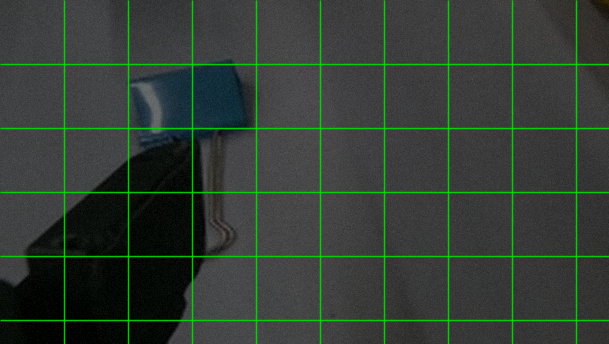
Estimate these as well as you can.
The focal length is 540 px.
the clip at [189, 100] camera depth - 8.4 inches
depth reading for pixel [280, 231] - 7.6 inches
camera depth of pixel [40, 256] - 2.6 inches
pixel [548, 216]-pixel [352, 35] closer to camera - pixel [548, 216]
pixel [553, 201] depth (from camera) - 7.2 inches
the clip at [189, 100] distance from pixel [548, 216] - 5.5 inches
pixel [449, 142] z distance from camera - 8.0 inches
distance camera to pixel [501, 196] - 7.4 inches
